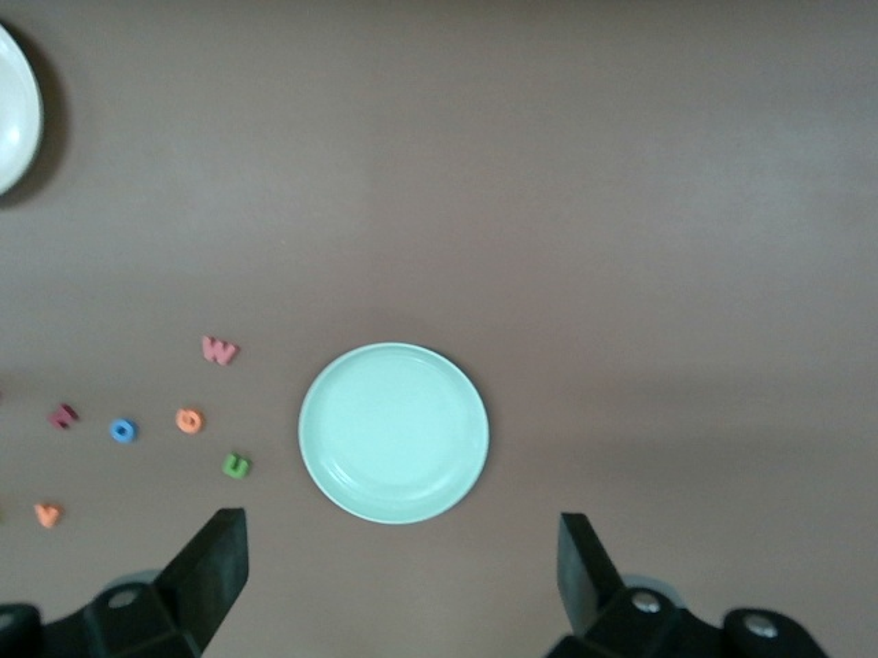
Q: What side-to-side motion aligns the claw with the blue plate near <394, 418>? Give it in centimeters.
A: left by 3.7 cm
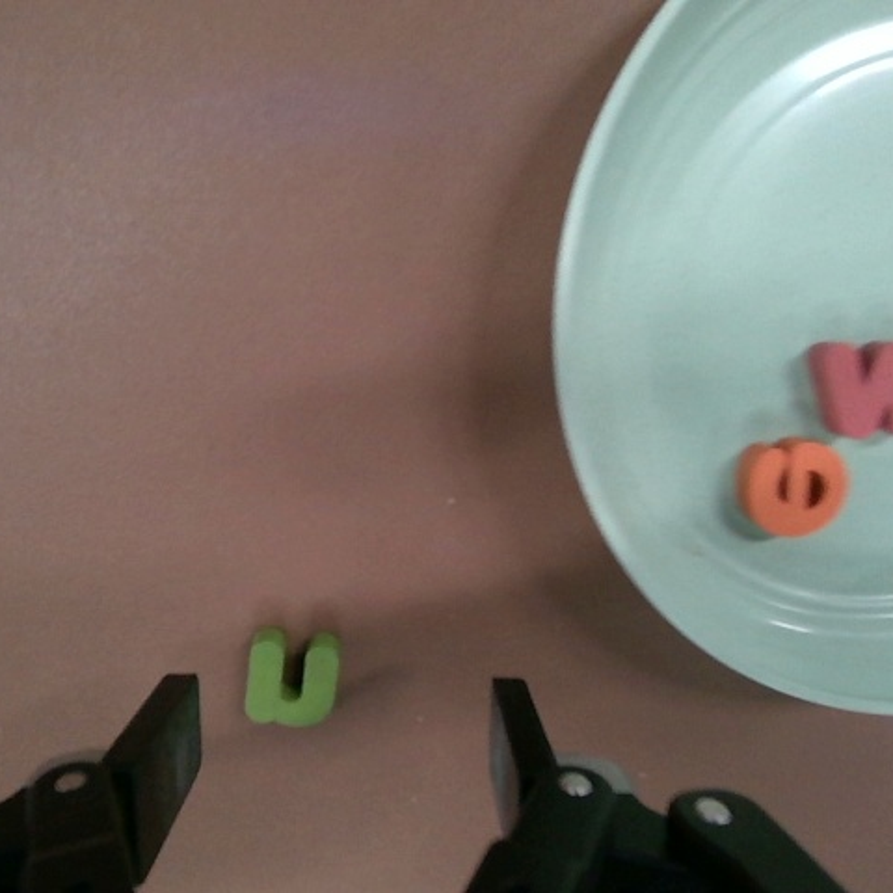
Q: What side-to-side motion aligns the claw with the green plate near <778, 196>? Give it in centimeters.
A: right by 10.2 cm
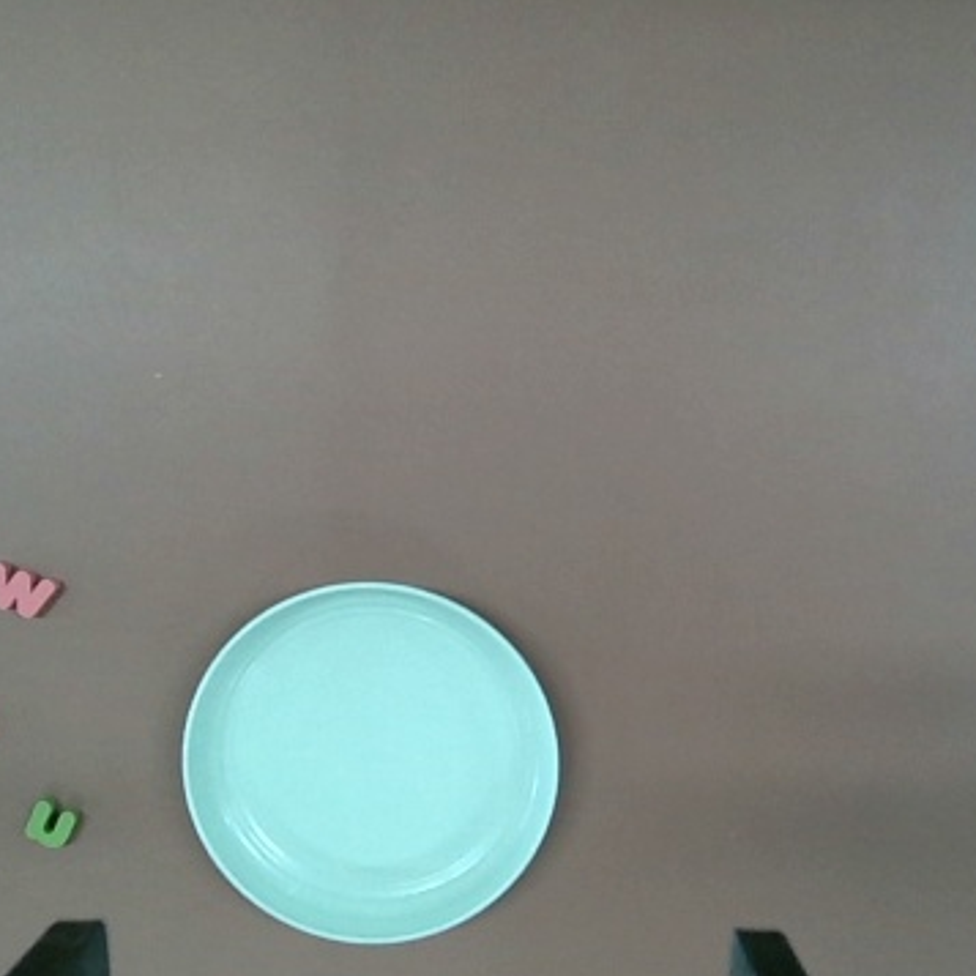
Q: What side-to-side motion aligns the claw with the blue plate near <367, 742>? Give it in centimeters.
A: left by 5.7 cm
